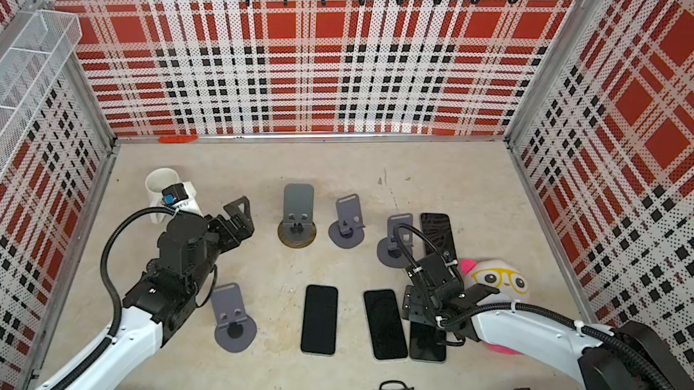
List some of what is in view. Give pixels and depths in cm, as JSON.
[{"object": "black phone", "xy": [318, 331], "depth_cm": 87.6}, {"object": "red round disc", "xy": [172, 140], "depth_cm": 127.3}]
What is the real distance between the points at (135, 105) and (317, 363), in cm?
82.4
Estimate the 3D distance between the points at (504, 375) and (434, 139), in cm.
66.3
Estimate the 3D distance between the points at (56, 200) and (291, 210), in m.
0.562
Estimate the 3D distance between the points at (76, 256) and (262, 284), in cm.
46.3
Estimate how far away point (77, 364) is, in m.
0.482
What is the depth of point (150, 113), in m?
1.223
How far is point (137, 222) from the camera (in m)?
0.711
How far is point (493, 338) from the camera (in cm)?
60.4
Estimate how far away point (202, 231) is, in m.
0.608
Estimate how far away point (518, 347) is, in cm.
56.4
